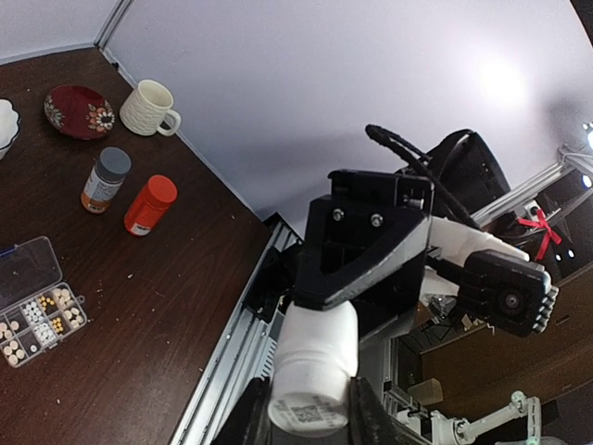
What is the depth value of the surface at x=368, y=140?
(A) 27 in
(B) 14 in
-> (A)
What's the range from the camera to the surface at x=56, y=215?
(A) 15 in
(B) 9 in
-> (A)
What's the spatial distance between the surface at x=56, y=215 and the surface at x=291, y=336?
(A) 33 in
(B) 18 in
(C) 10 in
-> (B)
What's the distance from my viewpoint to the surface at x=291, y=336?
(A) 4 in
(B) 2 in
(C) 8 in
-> (A)
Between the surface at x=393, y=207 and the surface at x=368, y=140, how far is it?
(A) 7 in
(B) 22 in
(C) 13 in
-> (B)
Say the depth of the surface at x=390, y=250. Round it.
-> 5 in.
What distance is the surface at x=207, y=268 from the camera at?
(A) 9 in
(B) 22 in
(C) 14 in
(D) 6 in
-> (B)
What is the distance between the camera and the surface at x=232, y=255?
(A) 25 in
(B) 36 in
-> (A)
